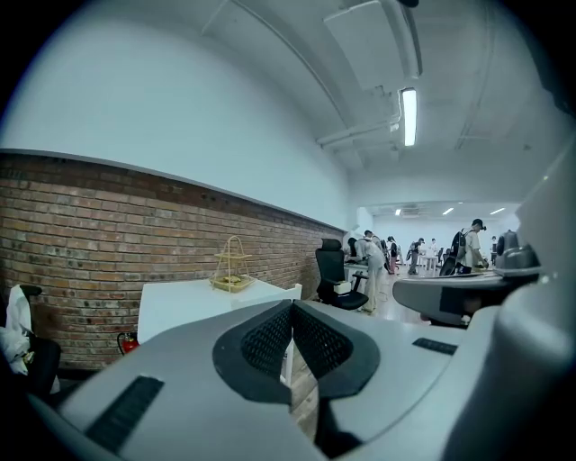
Query: Quick sanity check: the point at x=365, y=252 more than 0.9 meters out from the camera?
Result: Yes
Query: Find the depth of the point at x=238, y=276.
Result: I'd say 0.95 meters.
Query: Of the two, the point at x=317, y=172 and the point at x=361, y=167, which one is farther back?
Result: Looks like the point at x=361, y=167.
Query: Range to the point at x=319, y=128?
Result: Depth: 2.03 meters.
Query: What's the depth of the point at x=292, y=127 in this frame?
Result: About 1.51 meters from the camera.
Query: For this image, determine the depth of the point at x=178, y=167.
Result: Somewhere near 0.67 meters.
